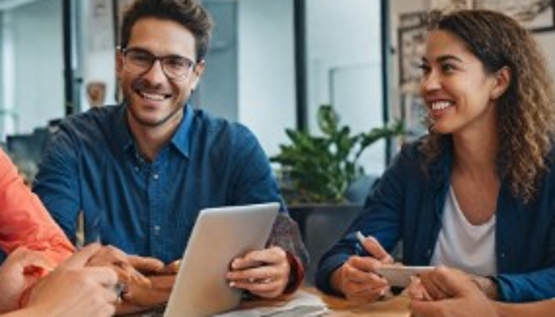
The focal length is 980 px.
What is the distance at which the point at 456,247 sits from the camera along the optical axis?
2.52m

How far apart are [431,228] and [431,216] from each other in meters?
0.03

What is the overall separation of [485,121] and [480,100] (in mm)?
67

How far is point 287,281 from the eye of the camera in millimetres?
2221

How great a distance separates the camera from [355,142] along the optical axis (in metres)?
5.74

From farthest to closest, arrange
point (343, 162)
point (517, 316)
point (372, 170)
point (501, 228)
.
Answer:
point (372, 170), point (343, 162), point (501, 228), point (517, 316)

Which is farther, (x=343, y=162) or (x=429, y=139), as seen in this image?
(x=343, y=162)

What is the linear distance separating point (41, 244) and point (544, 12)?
4868 millimetres

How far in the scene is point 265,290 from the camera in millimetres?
2150

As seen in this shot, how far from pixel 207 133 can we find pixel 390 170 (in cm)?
54

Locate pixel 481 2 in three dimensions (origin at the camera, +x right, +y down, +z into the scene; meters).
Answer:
(1.40, -1.07, 6.77)

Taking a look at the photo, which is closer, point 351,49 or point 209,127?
point 209,127

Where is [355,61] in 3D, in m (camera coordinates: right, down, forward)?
(0.68, -0.86, 8.63)

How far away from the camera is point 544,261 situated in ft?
7.86

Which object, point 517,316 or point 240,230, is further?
point 240,230

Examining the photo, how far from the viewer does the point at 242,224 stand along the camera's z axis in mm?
1990

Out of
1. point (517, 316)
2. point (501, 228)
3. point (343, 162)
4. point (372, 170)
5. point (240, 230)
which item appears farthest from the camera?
point (372, 170)

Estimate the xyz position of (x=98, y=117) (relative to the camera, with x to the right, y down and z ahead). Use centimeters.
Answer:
(-53, -12, 285)

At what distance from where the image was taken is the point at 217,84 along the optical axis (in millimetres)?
9678

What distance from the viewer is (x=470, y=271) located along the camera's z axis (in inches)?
97.3

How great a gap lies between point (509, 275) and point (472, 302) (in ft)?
2.64

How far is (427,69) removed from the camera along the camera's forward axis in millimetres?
2638

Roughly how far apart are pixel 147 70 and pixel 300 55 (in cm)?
619
